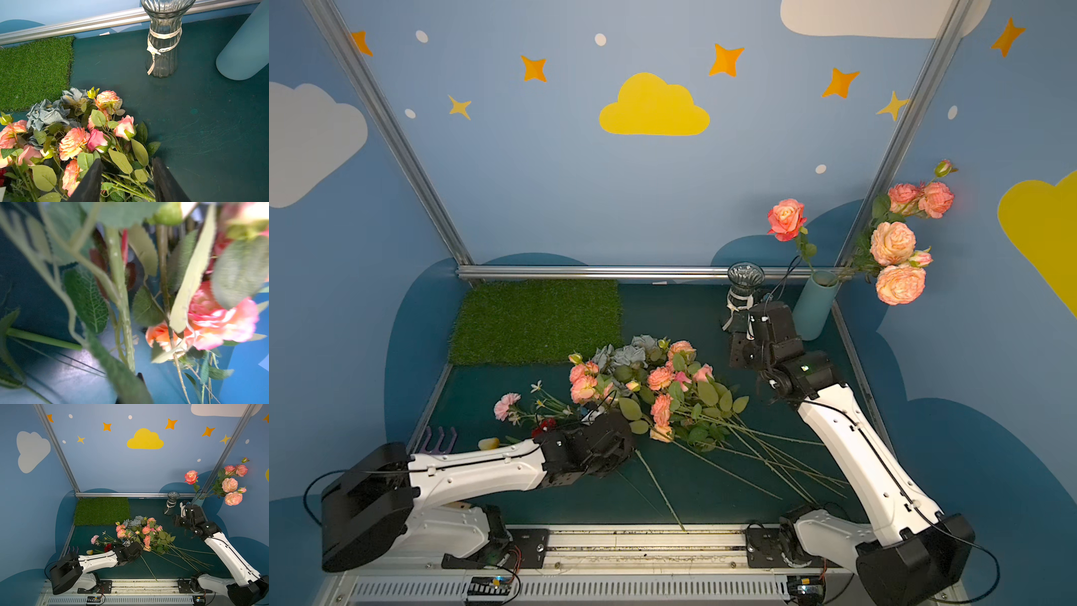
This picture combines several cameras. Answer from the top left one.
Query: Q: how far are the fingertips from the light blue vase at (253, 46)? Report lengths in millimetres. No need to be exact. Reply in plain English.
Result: The gap is 335 mm.
